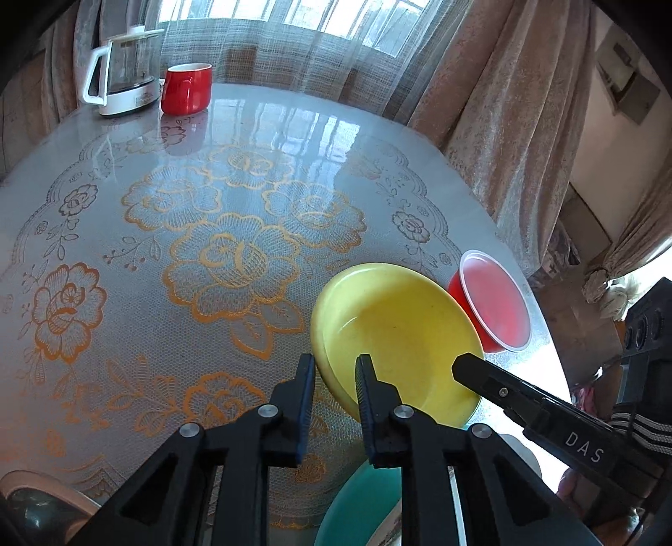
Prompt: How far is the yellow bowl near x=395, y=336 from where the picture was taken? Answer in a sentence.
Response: The depth of the yellow bowl near x=395, y=336 is 18.3 centimeters.

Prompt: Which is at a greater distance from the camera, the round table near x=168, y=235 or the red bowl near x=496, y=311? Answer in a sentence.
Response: Of the round table near x=168, y=235 and the red bowl near x=496, y=311, the camera is farther from the red bowl.

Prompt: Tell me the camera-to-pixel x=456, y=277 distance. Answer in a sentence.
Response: Pixel x=456, y=277 has a depth from the camera of 22.3 centimeters.

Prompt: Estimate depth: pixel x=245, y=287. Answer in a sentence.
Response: Along the camera's viewing axis, pixel x=245, y=287 is 19.2 centimeters out.

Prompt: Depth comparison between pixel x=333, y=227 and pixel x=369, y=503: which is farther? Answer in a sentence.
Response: Of pixel x=333, y=227 and pixel x=369, y=503, the one farther from the camera is pixel x=333, y=227.

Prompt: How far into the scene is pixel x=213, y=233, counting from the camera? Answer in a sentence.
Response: The depth of pixel x=213, y=233 is 20.7 centimeters.

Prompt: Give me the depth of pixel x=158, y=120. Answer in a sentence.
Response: In this image, the depth of pixel x=158, y=120 is roughly 27.6 centimeters.

